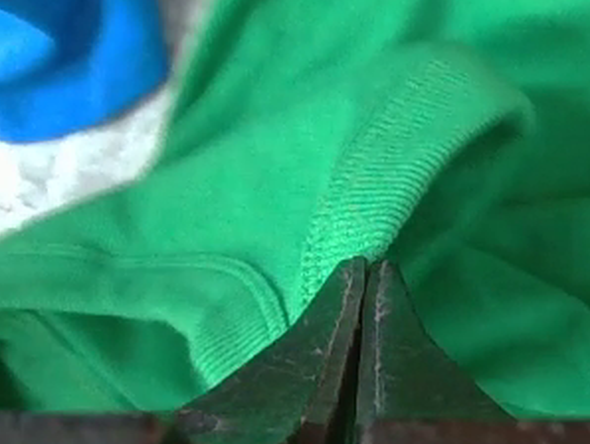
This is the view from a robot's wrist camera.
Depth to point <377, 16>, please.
~23.9 cm
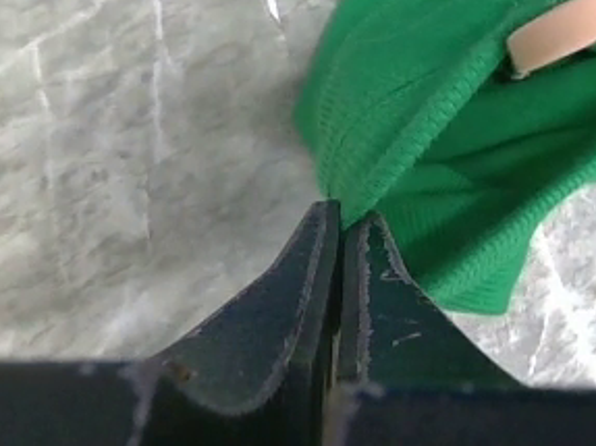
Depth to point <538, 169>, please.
~22.1 cm
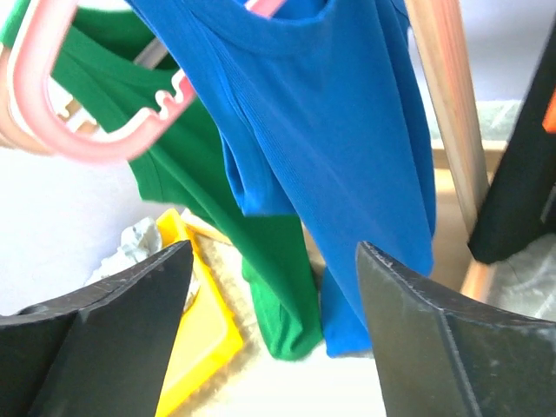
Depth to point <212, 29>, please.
~22.6 cm
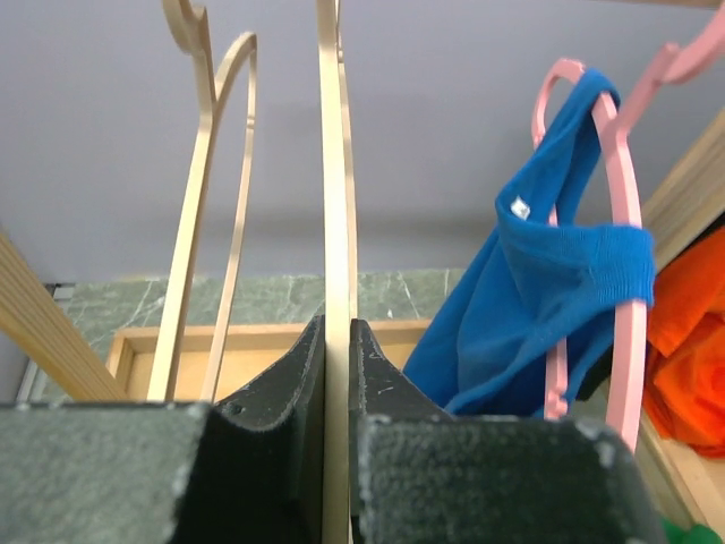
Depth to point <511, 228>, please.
~30.4 cm
